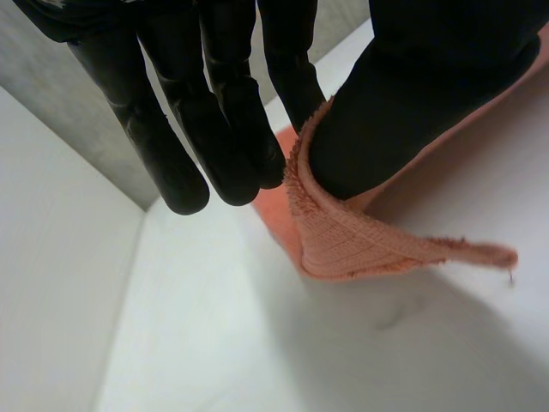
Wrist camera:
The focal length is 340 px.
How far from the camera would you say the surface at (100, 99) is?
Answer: Close to 24.2 in.
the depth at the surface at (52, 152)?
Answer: It's about 22.1 in away.
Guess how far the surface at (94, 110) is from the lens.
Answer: It's about 24.4 in away.
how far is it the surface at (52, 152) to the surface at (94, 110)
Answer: It comes to 4.4 in.
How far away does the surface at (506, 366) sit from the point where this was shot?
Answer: Estimated at 5.1 in.
